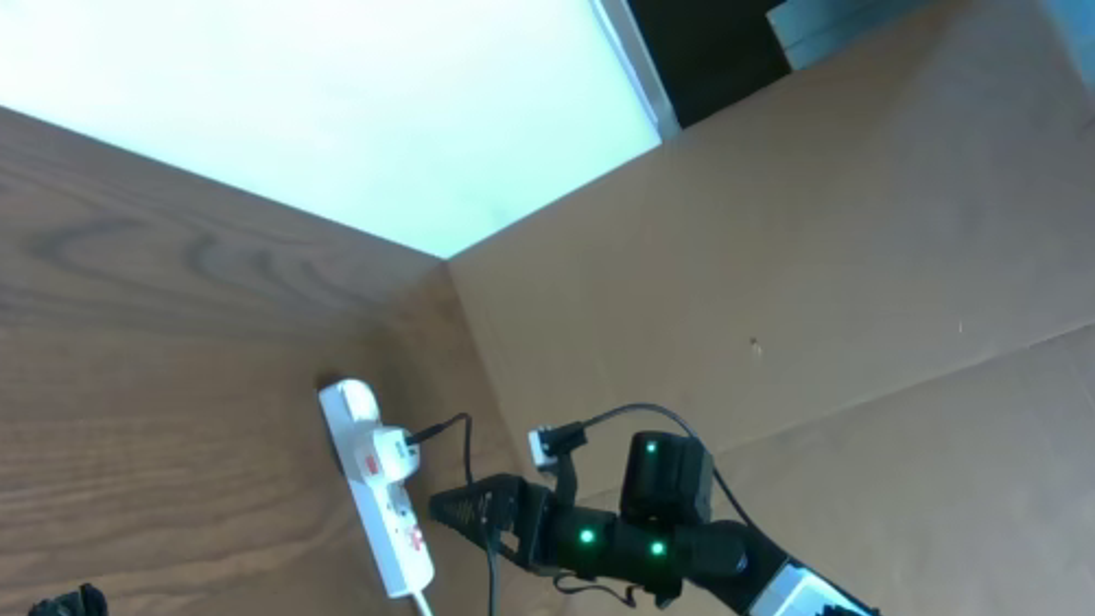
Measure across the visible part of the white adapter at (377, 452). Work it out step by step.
Physical span ~ 20.3 cm
Edge pixels: (351, 380), (425, 585)
Apparent span = sqrt((425 - 351)**2 + (585 - 380)**2) = 218 px
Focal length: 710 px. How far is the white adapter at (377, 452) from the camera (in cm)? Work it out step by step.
Depth = focal length * physical span / apparent span = 710 * 20.3 / 218 = 66.1 cm
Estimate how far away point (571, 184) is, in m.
0.974
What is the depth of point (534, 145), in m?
0.816
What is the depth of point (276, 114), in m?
0.592
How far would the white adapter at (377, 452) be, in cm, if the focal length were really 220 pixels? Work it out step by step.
Depth = focal length * physical span / apparent span = 220 * 20.3 / 218 = 20.5 cm
